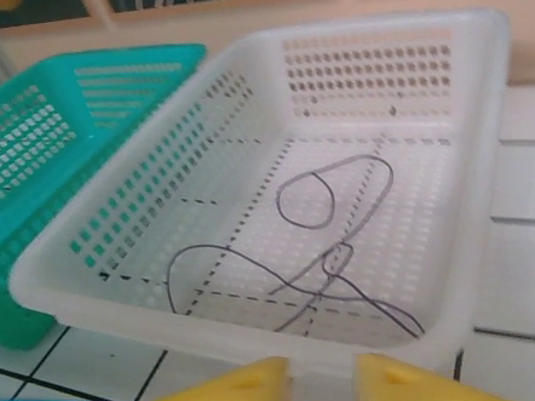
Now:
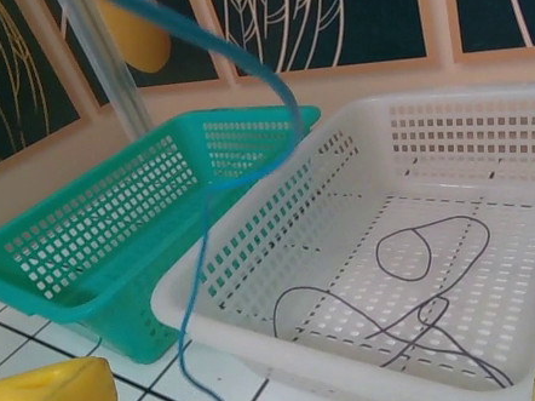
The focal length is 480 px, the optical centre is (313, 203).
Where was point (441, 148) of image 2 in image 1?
[340, 85]
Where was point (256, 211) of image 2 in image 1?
[135, 165]
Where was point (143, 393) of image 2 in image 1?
[23, 382]
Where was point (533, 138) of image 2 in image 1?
[431, 70]
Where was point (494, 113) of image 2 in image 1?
[391, 44]
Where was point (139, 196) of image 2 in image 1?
[4, 157]
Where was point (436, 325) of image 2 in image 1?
[341, 274]
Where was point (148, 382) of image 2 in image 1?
[28, 369]
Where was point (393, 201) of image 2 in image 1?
[294, 145]
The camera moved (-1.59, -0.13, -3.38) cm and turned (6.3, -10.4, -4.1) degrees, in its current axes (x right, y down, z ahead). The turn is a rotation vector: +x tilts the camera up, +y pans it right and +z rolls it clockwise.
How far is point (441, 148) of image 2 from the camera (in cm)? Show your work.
Same point in image 1: (340, 85)
Lens distortion: small
Without the rotation = (340, 85) rotated by (-6.3, 10.4, 4.1) degrees = (434, 143)
Shift in x = 434 - 441 = -7 px, too small to triangulate
Depth ≈ 51.5 cm
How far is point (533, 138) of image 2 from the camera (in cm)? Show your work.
Same point in image 1: (431, 70)
Lens distortion: small
Without the rotation = (431, 70) rotated by (-6.3, 10.4, 4.1) degrees = (533, 131)
Shift in y = 131 - 138 = -7 px, too small to triangulate
Depth ≈ 45.9 cm
